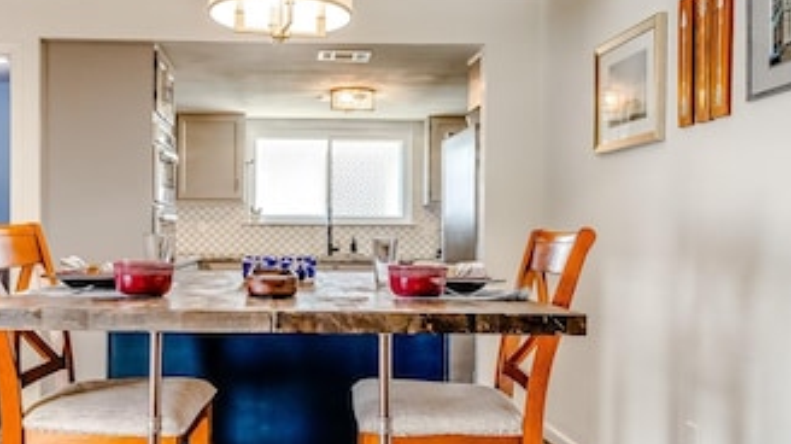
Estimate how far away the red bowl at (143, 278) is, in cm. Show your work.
Edges: (114, 278), (173, 278)
Real span ≈ 12.8 cm
Span in pixels = 173 - 114 = 59 px
Focal length ≈ 750 px
Distance = focal length · real span / span in pixels = 750 · 12.8 / 59 = 162.7 cm
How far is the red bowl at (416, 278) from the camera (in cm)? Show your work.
Edges: (387, 280), (446, 280)
Real span ≈ 13.0 cm
Span in pixels = 446 - 387 = 59 px
Distance = focal length · real span / span in pixels = 750 · 13.0 / 59 = 165.3 cm
